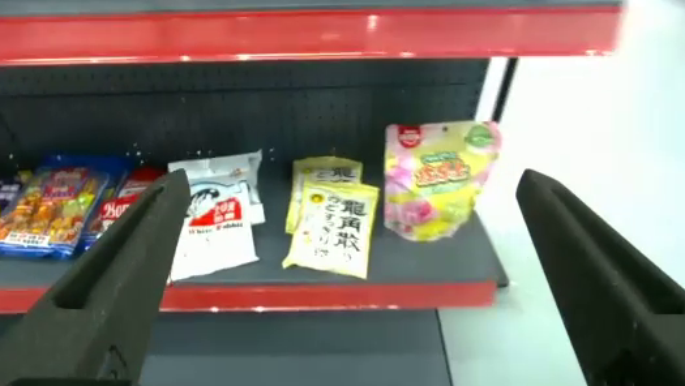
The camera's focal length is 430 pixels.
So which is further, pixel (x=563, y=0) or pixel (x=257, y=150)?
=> pixel (x=257, y=150)
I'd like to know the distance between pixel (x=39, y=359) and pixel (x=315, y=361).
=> about 100.7 centimetres
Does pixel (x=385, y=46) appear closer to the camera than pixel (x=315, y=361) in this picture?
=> yes
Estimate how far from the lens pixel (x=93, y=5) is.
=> about 37.0 centimetres
